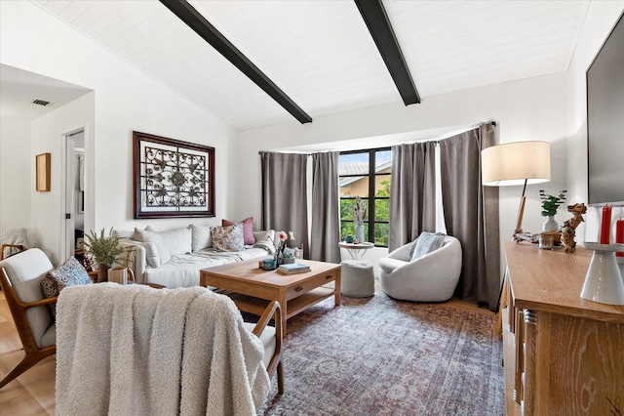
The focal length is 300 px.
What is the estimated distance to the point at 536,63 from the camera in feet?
9.52

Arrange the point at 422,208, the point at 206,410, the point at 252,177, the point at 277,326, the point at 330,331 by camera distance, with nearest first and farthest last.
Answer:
1. the point at 206,410
2. the point at 277,326
3. the point at 330,331
4. the point at 422,208
5. the point at 252,177

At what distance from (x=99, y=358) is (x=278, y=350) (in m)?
0.86

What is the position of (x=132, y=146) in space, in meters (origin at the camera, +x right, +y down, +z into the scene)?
(-2.34, -0.79, 3.93)

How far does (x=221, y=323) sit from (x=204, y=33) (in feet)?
10.2

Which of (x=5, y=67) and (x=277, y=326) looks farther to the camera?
(x=5, y=67)

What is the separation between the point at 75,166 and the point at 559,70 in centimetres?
593

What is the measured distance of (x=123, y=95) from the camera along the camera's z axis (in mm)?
3834

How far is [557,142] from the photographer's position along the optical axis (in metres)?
2.95

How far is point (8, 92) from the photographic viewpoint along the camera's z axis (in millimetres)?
3541

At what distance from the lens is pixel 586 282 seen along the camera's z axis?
31.9 inches

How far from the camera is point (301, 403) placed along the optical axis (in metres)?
1.69

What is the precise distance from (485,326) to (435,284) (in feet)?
2.14

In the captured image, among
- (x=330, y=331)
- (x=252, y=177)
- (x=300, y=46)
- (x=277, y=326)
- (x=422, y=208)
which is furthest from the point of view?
(x=252, y=177)

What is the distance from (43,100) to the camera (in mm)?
3857

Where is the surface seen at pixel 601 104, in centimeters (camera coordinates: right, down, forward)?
(144, -52, 150)

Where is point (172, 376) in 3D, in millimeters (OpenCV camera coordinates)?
(-482, 580, 1041)

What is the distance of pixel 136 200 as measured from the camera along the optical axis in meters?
3.92

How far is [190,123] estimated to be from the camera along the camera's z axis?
15.2 feet

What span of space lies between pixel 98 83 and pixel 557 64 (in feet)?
16.1

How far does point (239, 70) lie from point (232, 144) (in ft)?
5.75

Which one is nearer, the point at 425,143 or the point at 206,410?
the point at 206,410

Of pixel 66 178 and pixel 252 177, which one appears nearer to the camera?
pixel 66 178
